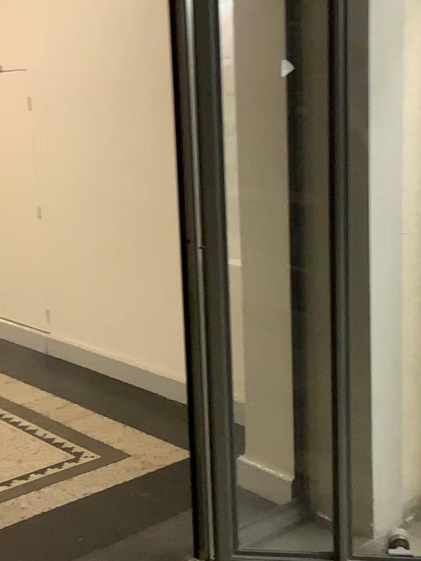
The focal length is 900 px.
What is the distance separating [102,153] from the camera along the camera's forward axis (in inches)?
192

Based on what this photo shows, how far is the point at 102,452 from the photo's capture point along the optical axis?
4.08 m

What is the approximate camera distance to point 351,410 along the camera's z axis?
2.94m

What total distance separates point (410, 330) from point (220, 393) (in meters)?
0.69

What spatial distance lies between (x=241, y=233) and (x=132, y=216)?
5.27 ft

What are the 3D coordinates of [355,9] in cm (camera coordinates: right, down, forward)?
(44, -82, 271)

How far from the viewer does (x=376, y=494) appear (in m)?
3.13

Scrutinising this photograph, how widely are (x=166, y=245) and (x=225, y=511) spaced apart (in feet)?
6.57

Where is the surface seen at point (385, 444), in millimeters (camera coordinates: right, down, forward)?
(605, 567, 3095)

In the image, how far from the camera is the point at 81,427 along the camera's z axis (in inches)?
172

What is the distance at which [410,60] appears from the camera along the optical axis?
9.10 feet

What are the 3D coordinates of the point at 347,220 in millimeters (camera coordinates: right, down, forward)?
(425, -186, 2774)

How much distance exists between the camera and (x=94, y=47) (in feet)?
15.6

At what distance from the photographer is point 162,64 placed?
15.0 ft

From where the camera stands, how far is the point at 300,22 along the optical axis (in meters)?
2.65
